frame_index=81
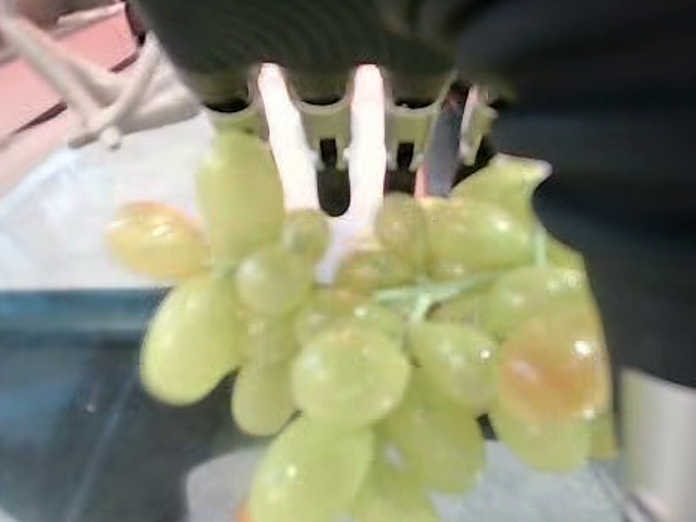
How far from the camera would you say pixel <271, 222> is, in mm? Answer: 129 mm
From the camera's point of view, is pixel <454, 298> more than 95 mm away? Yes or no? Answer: Yes
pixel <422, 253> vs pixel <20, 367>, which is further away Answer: Pixel <20, 367>
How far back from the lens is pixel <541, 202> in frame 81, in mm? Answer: 66 mm
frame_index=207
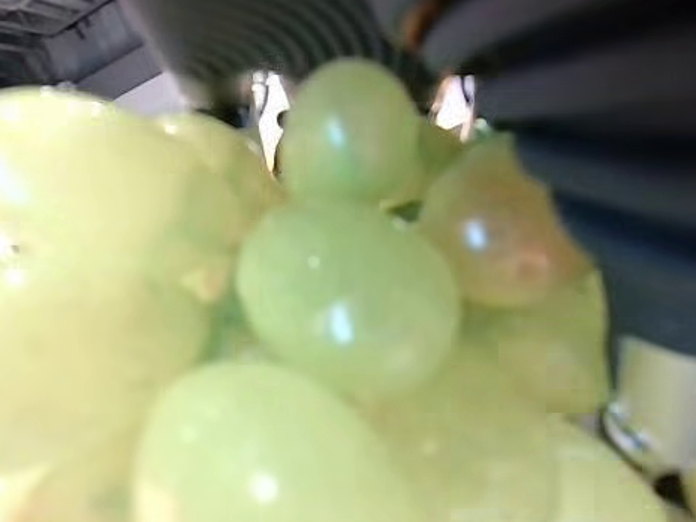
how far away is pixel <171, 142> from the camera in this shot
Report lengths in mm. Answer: 86 mm
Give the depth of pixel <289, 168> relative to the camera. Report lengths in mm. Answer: 92 mm
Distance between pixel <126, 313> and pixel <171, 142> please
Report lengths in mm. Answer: 30 mm
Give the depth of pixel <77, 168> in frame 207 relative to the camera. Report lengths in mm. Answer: 73 mm
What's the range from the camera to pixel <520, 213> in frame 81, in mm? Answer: 133 mm
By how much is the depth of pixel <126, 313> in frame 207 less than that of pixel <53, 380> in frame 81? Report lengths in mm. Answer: 146 mm
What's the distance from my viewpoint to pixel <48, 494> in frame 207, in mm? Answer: 73 mm
